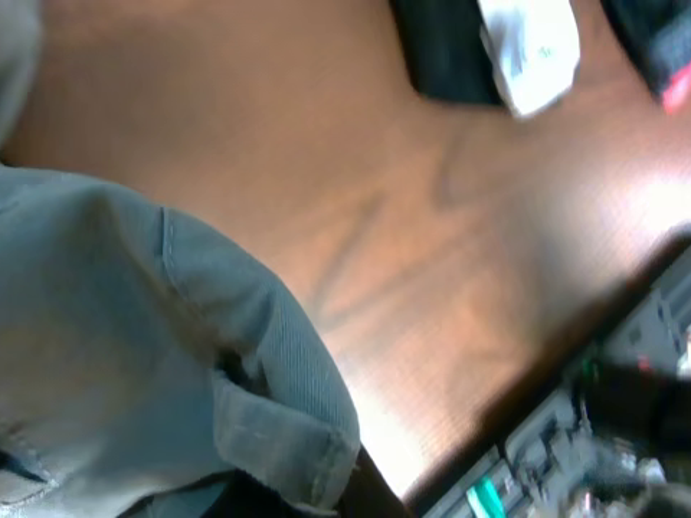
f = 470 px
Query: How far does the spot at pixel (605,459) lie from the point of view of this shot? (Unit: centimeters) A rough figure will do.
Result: Close to 40 centimeters.
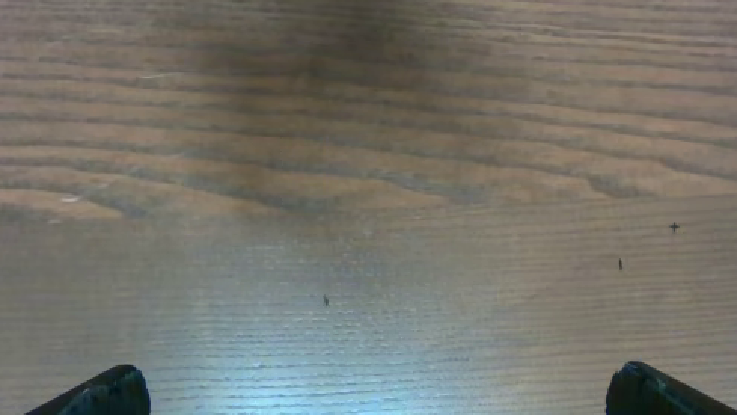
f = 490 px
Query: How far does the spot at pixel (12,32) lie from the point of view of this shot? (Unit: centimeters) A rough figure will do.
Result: Close to 24 centimeters.
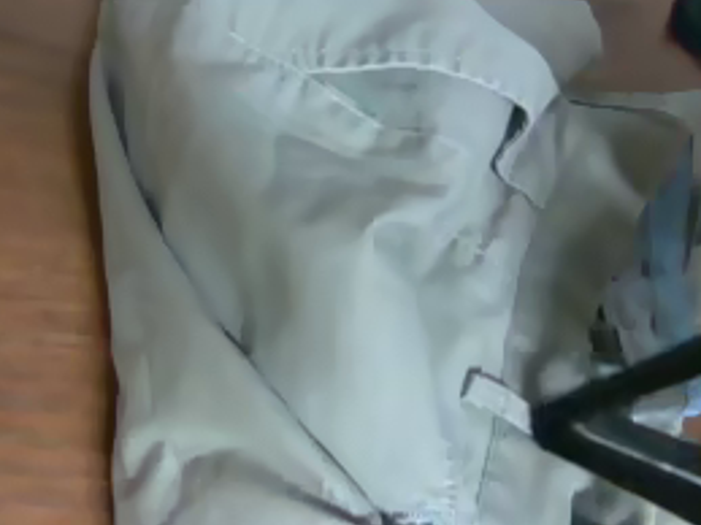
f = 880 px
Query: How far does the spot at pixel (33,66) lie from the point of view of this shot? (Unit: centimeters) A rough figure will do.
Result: Close to 34 centimeters.
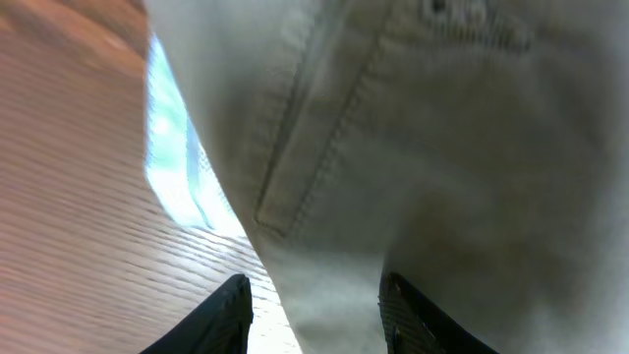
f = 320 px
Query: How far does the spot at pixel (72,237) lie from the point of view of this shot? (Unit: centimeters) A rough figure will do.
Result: Close to 14 centimeters.
